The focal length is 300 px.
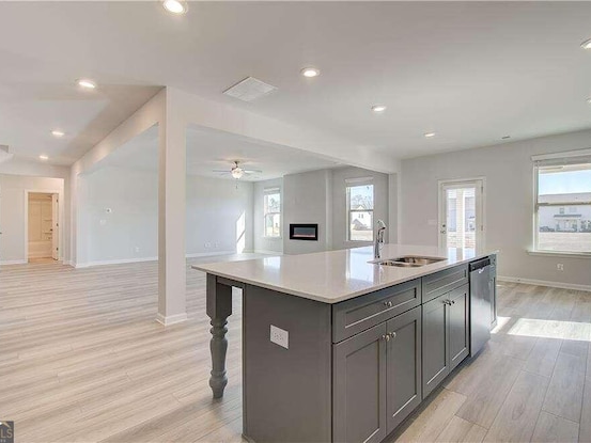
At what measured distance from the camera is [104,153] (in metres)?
5.48

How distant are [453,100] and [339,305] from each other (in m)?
3.58

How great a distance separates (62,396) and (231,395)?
112cm

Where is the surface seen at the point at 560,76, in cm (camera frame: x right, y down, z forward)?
(273, -150, 321)

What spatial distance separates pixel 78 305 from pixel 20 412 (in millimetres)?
2616

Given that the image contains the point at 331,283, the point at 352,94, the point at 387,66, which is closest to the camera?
the point at 331,283

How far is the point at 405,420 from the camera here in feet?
5.93

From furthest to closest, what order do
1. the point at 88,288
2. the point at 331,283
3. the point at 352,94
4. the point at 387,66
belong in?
the point at 88,288 > the point at 352,94 > the point at 387,66 > the point at 331,283

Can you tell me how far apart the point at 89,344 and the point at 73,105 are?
10.0ft

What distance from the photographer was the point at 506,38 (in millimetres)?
2512

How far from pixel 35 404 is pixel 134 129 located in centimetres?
340

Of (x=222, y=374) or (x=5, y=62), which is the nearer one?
(x=222, y=374)

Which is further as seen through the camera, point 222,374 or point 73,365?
point 73,365

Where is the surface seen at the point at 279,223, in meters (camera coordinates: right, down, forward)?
(-0.58, 0.07, 10.62)

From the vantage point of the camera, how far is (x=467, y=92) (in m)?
3.56

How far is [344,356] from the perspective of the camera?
1319 mm

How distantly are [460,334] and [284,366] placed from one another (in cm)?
159

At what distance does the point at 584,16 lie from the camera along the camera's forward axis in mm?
2275

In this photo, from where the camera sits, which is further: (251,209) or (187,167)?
(251,209)

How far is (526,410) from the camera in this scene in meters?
1.94

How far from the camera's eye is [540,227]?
5.63 metres

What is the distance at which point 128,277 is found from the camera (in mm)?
6196

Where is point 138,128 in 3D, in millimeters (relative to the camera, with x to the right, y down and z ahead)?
(-2120, -1252, 4058)
